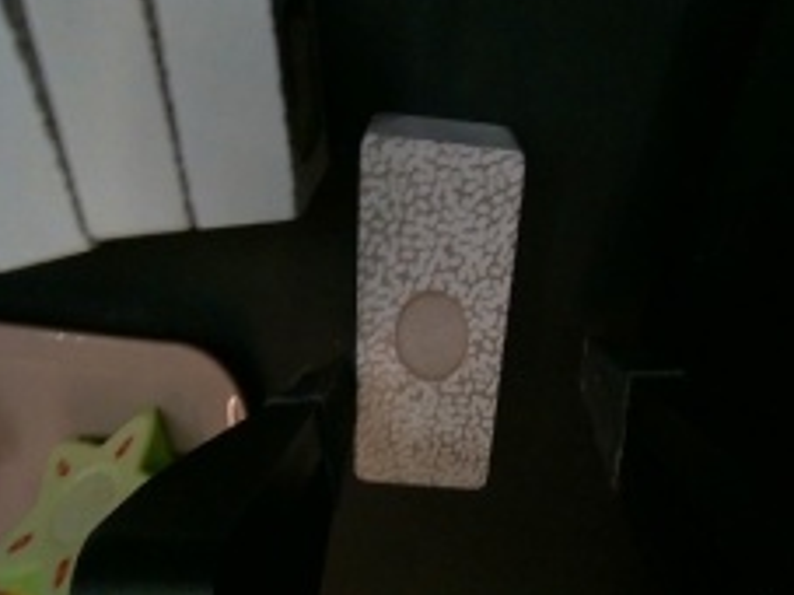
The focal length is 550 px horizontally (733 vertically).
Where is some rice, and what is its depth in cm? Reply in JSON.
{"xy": [438, 351], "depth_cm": 13.7}
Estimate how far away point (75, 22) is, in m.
0.103
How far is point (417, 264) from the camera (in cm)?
13.0
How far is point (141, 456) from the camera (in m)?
0.158
